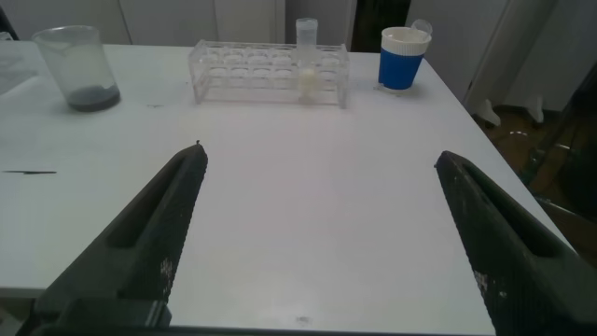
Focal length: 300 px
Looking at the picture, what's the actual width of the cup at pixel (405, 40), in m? 0.065m
